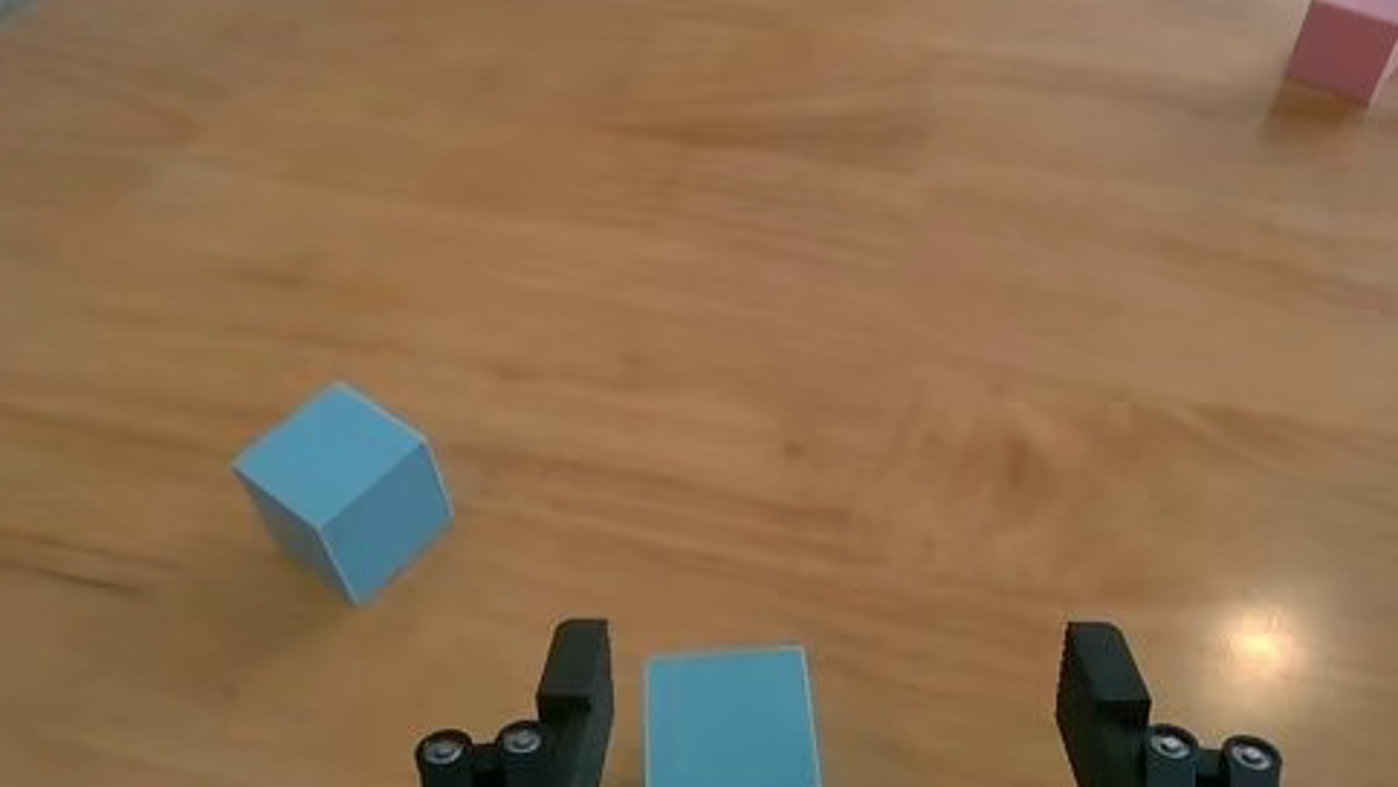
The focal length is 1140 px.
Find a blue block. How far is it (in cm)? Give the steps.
Position in the image: (345, 484)
Opposite edges: (287, 420), (412, 557)
Span in pixels = sqrt((412 - 287)**2 + (557 - 420)**2) = 185 px
True span ~ 4.1 cm
Distance from the camera = focal length * true span / span in pixels = 1140 * 4.1 / 185 = 25.3 cm
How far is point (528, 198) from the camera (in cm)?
35.3
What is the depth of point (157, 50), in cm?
41.3
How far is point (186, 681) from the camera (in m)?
0.241
